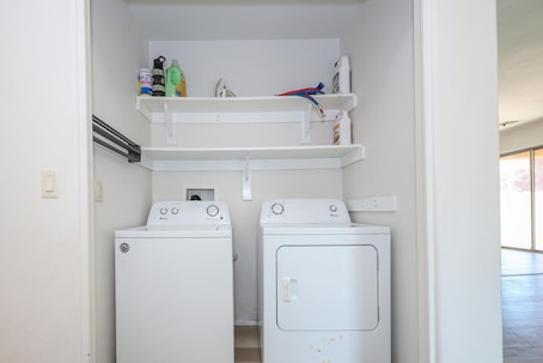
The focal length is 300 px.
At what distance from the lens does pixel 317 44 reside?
8.21ft

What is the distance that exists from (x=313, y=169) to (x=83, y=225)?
1682 mm

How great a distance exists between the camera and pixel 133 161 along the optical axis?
5.99 feet

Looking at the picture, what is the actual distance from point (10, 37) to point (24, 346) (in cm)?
121

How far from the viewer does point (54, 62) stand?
1.14 meters

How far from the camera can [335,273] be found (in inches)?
63.6

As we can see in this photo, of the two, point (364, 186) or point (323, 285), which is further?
point (364, 186)

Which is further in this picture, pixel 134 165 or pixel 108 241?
pixel 134 165

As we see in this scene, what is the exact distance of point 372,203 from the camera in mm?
1874

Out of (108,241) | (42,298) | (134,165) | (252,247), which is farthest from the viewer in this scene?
(252,247)

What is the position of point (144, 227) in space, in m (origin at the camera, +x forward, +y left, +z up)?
(1.85, 0.82, -0.29)

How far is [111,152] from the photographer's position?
5.32ft

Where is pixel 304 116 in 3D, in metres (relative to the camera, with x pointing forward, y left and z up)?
(2.34, -0.23, 0.47)

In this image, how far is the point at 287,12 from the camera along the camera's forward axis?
2.16 m

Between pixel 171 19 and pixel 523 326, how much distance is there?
11.3 ft

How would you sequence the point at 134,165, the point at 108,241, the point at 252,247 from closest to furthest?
the point at 108,241 → the point at 134,165 → the point at 252,247

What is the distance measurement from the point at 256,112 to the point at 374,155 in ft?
3.11

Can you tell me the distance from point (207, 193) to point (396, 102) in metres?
1.40

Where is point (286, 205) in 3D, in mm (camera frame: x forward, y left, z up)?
(2103, -89, -172)

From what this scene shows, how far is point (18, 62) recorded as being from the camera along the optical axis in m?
1.12

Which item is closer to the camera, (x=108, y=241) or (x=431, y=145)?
(x=431, y=145)

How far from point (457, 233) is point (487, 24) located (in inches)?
31.5

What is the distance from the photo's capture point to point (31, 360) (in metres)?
1.05
